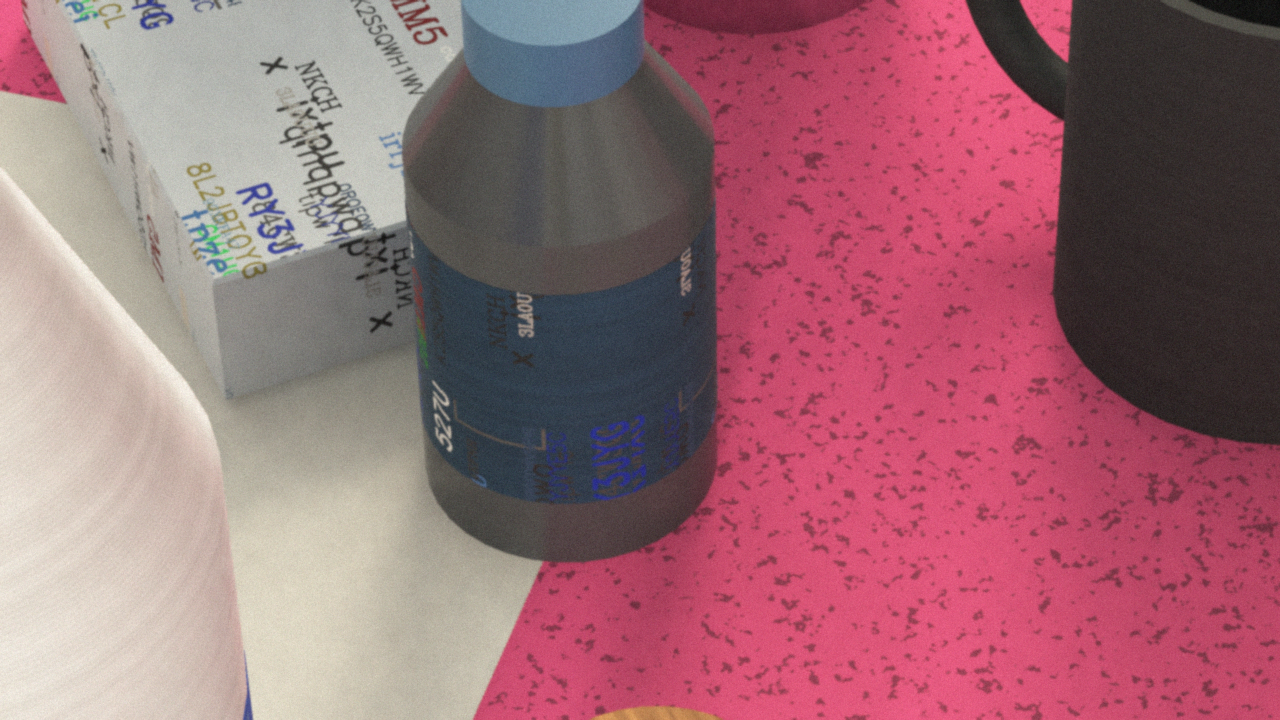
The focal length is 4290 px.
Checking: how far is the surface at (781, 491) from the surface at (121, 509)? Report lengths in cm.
29.1 cm
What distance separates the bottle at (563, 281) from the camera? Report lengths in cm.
71.0 cm
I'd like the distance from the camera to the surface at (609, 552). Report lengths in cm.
75.7 cm
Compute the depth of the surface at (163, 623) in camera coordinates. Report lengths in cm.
49.7 cm
